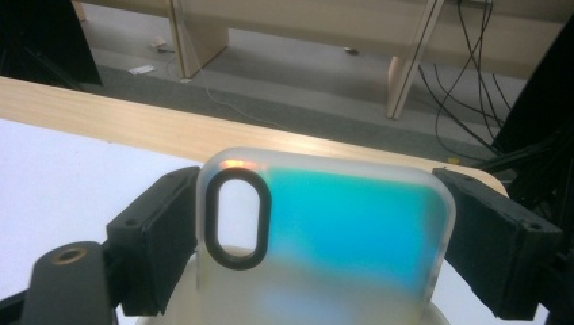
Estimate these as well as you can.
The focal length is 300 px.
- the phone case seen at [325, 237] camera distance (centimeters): 7.9
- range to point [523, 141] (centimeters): 111.5
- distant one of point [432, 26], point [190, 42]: point [190, 42]
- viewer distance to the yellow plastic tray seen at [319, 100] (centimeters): Not found
